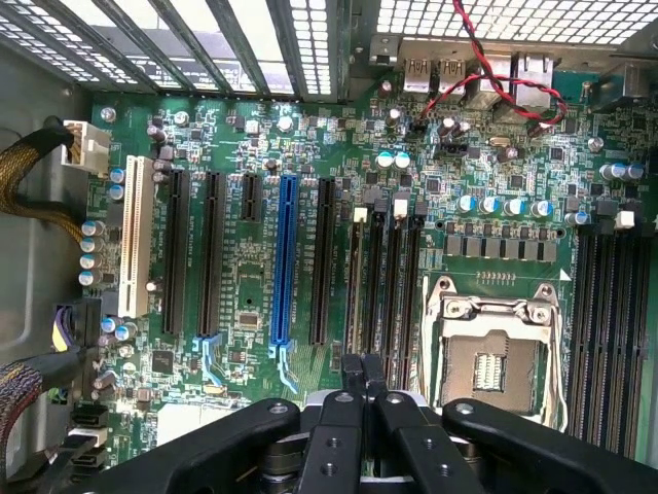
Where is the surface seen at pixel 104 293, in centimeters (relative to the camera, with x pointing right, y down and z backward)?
(-12.4, 2.3, -22.3)

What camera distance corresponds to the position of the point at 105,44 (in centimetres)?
16.9

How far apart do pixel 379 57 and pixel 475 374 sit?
6.79 inches

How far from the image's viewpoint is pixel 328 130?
0.730 ft

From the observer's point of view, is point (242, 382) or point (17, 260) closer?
point (17, 260)

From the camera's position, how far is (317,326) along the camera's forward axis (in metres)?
0.217

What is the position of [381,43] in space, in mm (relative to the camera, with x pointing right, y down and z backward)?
(26, -99, -191)

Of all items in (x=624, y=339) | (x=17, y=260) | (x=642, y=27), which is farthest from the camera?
(x=624, y=339)

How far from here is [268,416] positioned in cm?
9.9

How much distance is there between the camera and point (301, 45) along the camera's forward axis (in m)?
0.158

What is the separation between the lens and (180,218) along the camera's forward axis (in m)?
0.221

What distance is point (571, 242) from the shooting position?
0.722 ft

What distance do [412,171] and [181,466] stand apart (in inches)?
7.20

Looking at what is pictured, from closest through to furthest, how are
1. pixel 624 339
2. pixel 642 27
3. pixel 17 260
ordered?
pixel 642 27, pixel 17 260, pixel 624 339

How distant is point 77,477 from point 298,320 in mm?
150

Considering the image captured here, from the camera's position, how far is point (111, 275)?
0.225 metres

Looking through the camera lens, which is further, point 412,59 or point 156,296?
point 156,296

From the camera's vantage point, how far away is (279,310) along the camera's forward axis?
0.215m

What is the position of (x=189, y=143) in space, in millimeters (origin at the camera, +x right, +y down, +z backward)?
(-77, -60, -224)

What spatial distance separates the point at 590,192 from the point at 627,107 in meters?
0.047

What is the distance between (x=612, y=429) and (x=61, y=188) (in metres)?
0.326

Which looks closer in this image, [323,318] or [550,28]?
[550,28]

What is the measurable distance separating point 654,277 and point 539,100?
4.68 inches
